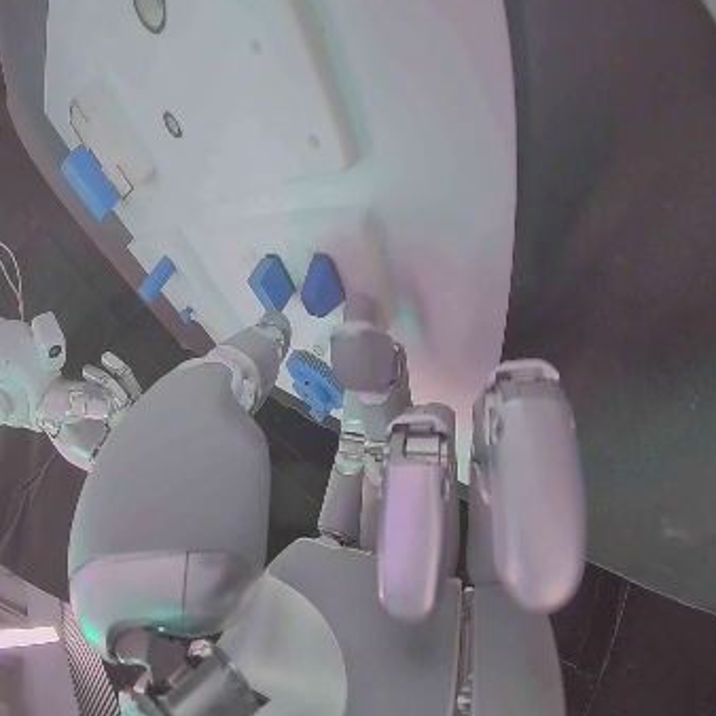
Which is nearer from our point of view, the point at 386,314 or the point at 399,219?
the point at 399,219

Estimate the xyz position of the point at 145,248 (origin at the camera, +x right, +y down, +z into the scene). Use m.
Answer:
(-0.233, -0.103, 0.255)

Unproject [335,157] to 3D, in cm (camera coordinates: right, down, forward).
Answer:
(-0.6, -5.4, 8.8)

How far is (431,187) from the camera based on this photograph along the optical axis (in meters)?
0.09

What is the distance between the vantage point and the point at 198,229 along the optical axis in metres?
0.18

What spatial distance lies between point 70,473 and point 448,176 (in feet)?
4.33

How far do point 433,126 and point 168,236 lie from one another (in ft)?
0.76

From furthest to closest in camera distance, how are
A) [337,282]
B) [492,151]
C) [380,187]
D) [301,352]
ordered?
[301,352]
[337,282]
[380,187]
[492,151]

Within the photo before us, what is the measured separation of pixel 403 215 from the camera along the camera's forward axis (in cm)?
10.0

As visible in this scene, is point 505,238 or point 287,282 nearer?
point 505,238

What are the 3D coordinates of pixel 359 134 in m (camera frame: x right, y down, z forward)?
(0.002, -0.059, 0.086)

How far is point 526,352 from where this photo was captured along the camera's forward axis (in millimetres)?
114

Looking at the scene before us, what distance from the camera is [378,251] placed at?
11.6 cm

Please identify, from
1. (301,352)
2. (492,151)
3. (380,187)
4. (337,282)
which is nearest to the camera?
(492,151)

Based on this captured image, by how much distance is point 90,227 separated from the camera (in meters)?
0.40

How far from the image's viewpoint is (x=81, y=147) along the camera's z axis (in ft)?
0.52

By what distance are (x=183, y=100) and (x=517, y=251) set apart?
0.14 metres

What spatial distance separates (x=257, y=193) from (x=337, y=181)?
4.7cm

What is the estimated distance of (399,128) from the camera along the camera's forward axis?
7.9 centimetres

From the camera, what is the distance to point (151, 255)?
0.25 m

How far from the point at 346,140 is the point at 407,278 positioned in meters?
0.05

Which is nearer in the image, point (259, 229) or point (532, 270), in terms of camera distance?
point (532, 270)

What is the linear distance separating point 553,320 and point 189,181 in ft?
0.62
